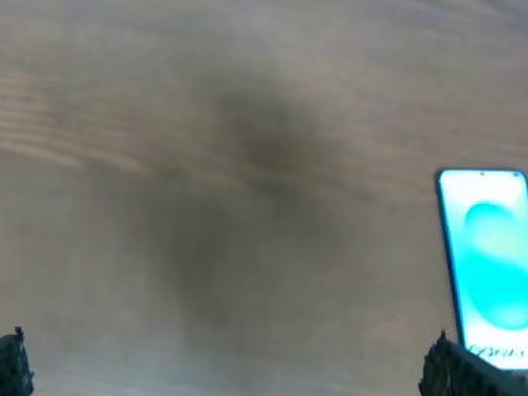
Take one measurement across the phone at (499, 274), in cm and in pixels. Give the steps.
True span ~ 15.7 cm
Edges: (478, 168), (518, 369)
Span in the image = sqrt((518 - 478)**2 + (369 - 168)**2) = 205 px
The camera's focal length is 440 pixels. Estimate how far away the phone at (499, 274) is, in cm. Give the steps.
Distance = focal length * true span / span in the image = 440 * 15.7 / 205 = 33.7 cm
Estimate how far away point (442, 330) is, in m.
0.327
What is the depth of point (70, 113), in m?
0.378
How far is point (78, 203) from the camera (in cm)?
34.9
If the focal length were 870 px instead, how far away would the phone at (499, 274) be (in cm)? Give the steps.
Distance = focal length * true span / span in the image = 870 * 15.7 / 205 = 66.6 cm
